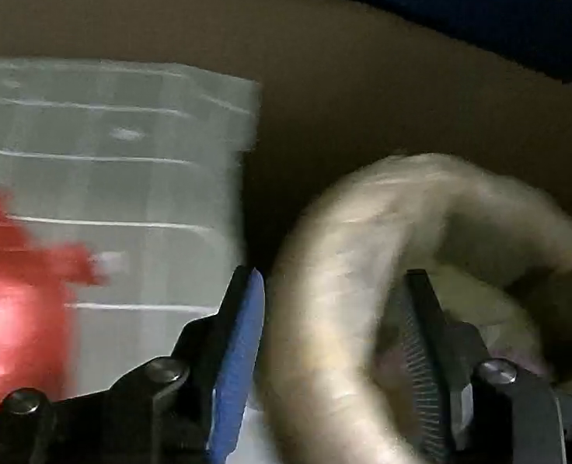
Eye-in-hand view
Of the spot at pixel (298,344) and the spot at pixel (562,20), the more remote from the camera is the spot at pixel (562,20).
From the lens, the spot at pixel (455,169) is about 0.291 metres away.
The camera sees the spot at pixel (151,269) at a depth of 0.227 metres.
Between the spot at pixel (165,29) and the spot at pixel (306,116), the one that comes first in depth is the spot at pixel (165,29).
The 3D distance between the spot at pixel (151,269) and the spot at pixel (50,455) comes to 0.164 metres.
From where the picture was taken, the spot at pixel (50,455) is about 0.067 metres away.
